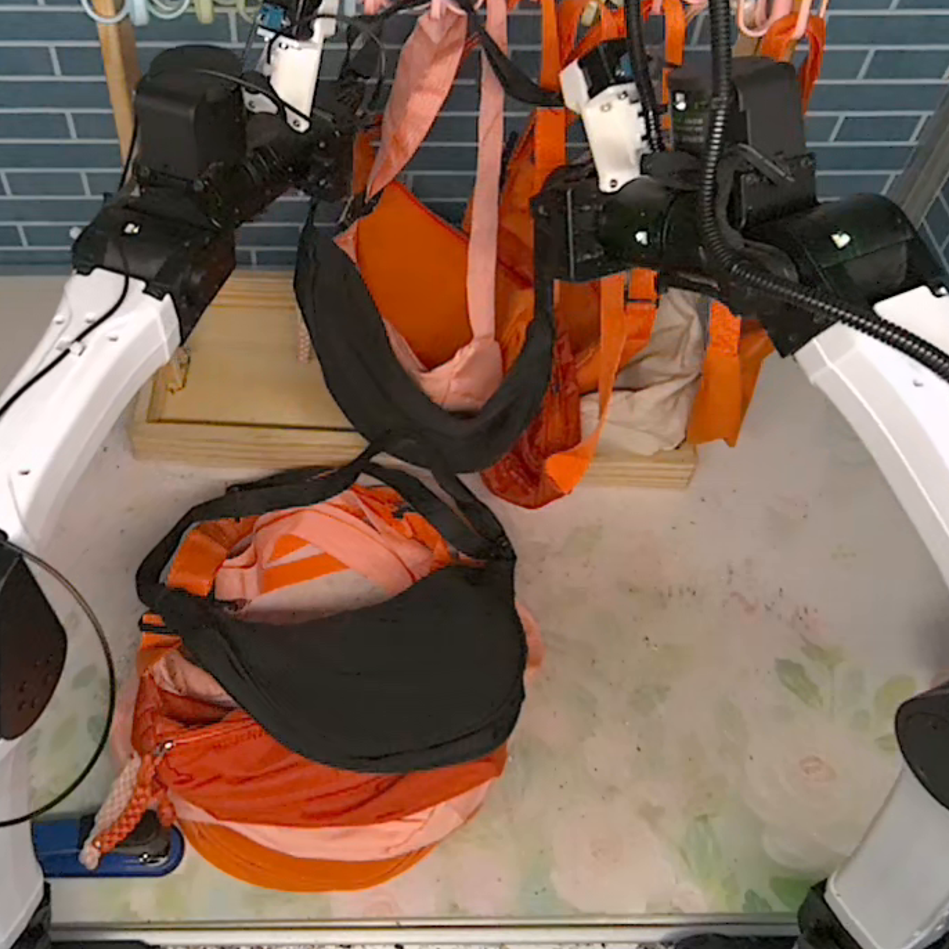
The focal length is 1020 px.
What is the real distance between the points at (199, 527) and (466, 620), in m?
0.258
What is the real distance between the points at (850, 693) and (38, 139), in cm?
98.4
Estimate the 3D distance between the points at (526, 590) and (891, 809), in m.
0.409
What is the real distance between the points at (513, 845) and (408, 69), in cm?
64.6
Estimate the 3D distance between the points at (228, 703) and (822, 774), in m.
0.519
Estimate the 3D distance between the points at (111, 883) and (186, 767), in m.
0.186
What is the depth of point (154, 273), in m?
0.599
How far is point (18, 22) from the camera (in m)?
1.009
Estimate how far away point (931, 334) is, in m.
0.496
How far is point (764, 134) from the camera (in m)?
0.535
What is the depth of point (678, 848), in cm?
82.6
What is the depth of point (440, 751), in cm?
71.7
